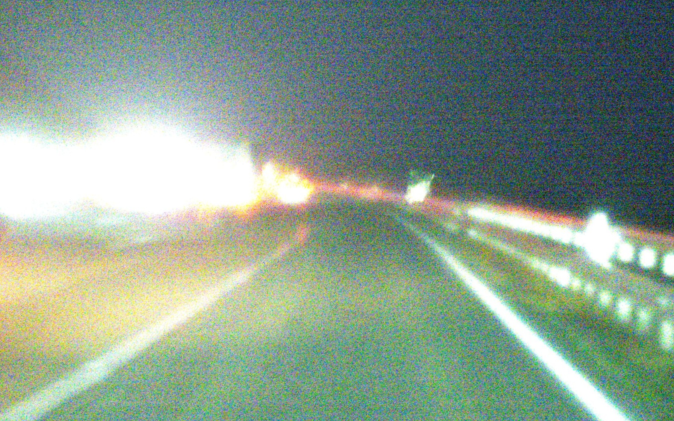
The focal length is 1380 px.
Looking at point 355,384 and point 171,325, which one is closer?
point 355,384

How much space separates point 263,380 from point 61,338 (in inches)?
124

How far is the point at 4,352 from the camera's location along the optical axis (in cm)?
1158

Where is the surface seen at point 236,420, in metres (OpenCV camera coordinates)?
(-0.63, 1.31, 8.62)

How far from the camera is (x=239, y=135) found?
7833 centimetres

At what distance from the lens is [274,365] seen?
11.3 meters

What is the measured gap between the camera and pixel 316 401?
9555 millimetres

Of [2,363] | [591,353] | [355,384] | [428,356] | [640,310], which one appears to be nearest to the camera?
[355,384]

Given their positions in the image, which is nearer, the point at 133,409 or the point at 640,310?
the point at 133,409

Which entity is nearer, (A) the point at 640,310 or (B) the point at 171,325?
(B) the point at 171,325

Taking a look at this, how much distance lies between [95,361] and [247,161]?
6722cm

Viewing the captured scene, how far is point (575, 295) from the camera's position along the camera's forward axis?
61.4 ft

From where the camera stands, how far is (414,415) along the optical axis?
919cm

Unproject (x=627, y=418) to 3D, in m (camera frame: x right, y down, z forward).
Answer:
(1.95, 1.39, 9.23)

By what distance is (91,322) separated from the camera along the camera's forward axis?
46.9 ft

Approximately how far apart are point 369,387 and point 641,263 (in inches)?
261

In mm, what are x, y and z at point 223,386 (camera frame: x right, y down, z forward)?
(-831, 1285, 10113)

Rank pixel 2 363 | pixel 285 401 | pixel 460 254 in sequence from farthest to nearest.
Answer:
pixel 460 254, pixel 2 363, pixel 285 401

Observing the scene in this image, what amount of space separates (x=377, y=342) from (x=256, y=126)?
65.5 m

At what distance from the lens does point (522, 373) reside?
1132cm

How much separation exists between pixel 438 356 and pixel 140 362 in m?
2.65

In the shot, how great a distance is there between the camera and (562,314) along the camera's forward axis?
1668 cm

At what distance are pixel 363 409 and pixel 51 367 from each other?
120 inches
